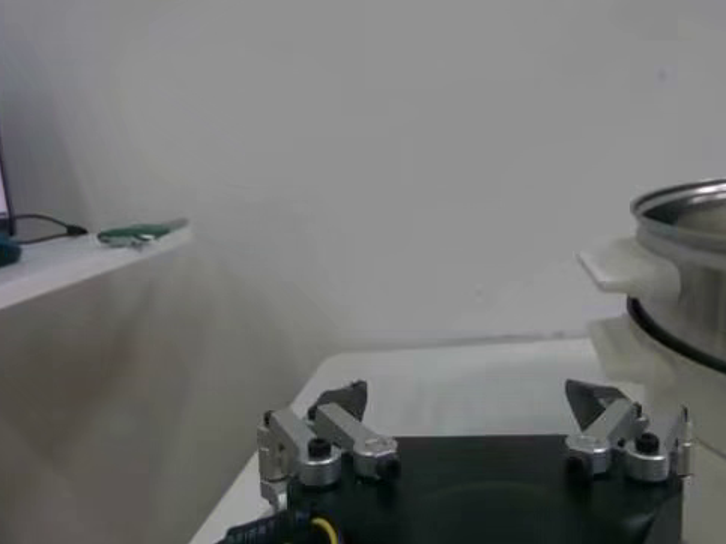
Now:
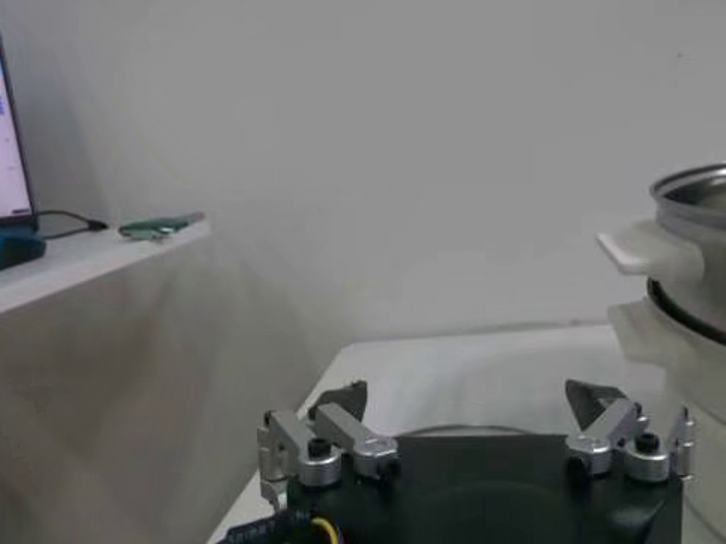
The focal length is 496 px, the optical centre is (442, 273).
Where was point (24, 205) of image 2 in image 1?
[1, 208]
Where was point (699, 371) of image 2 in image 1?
[677, 389]
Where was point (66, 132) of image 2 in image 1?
[48, 135]
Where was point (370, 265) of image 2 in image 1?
[354, 274]
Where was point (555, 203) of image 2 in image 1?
[540, 216]
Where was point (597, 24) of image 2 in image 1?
[583, 41]
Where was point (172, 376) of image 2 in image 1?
[150, 384]
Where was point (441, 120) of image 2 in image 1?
[427, 132]
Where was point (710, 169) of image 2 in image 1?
[690, 187]
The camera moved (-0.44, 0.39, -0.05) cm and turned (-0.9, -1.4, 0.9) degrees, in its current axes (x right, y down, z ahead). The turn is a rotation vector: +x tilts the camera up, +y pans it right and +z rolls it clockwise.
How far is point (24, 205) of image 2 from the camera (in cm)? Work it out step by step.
Same point in image 1: (1, 208)
Lens distortion: small
Corrected for the turn = (1, 208) rotated by (0.9, 1.4, -0.9) degrees = (20, 208)
Parallax in x = 20 − 24 = -4 px, too small to triangulate
Estimated depth ≈ 64.7 cm
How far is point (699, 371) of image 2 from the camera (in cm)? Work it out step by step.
Same point in image 1: (677, 389)
Lens distortion: small
Corrected for the turn = (677, 389) rotated by (0.9, 1.4, -0.9) degrees = (693, 378)
Parallax in y = 378 − 371 = 7 px, too small to triangulate
Estimated depth ≈ 29.2 cm
